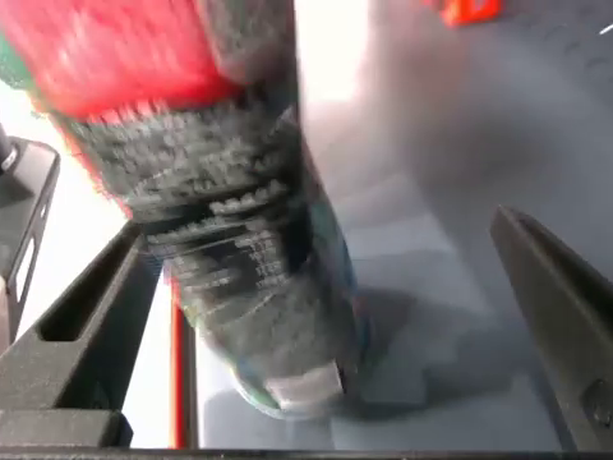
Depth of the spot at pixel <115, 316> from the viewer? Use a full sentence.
The spot at pixel <115, 316> lies at roughly 84 millimeters from the camera.

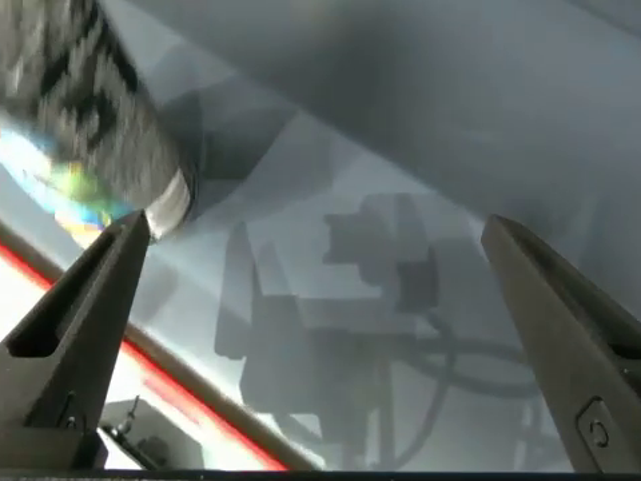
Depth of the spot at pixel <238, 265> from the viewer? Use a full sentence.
The spot at pixel <238, 265> lies at roughly 207 millimeters from the camera.

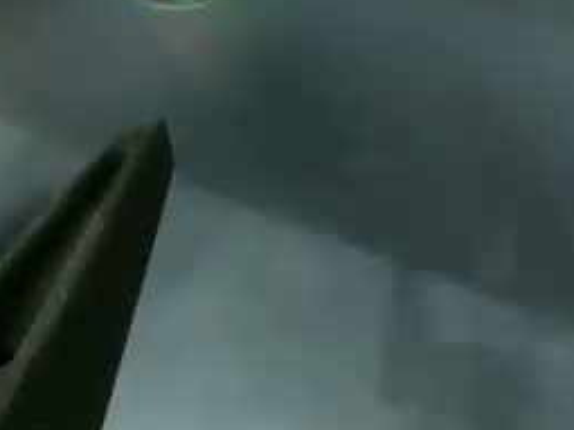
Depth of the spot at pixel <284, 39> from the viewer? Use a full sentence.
The spot at pixel <284, 39> lies at roughly 358 millimeters from the camera.

